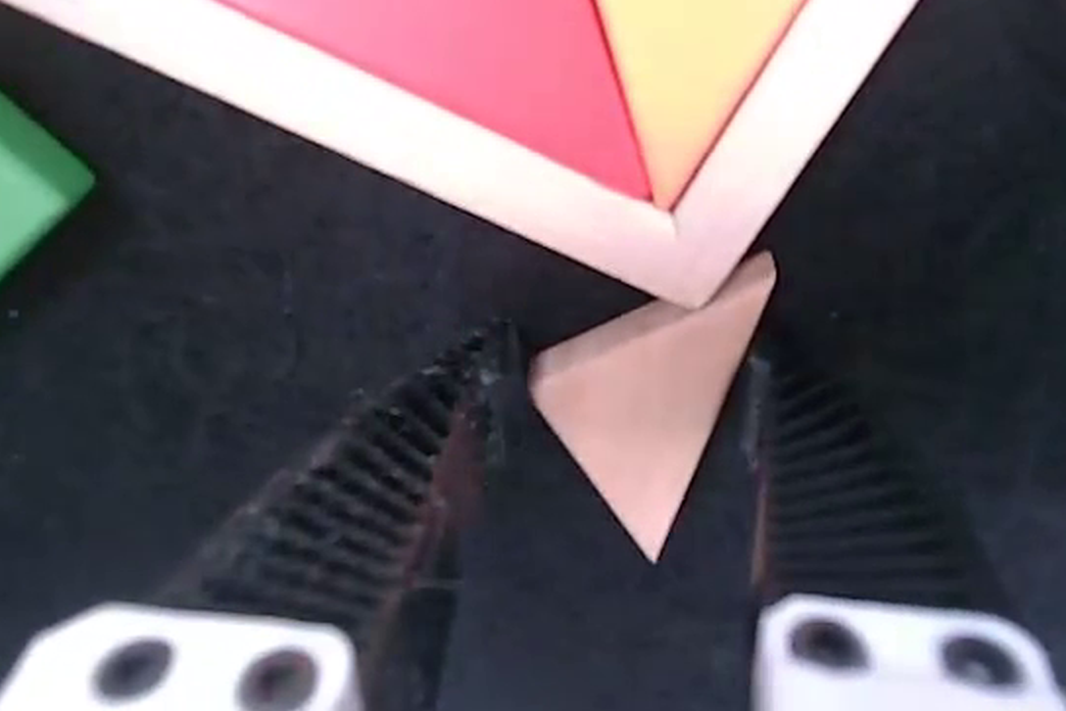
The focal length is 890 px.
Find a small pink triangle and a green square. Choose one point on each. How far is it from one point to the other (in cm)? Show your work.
Small pink triangle: pixel (649, 414), depth ≈ 11.6 cm
Green square: pixel (2, 200), depth ≈ 10.2 cm
Offset across the image ≈ 8.0 cm
Depth offset = 11.6 - 10.2 = 1.4 cm
Distance = sqrt(offset across the image^2 + depth offset^2) = sqrt(8.0^2 + 1.4^2) = 8.1 cm
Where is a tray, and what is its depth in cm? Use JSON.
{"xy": [353, 108], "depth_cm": 9.6}
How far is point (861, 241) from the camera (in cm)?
10.6
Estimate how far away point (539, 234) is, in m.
0.102
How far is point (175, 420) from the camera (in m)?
0.126
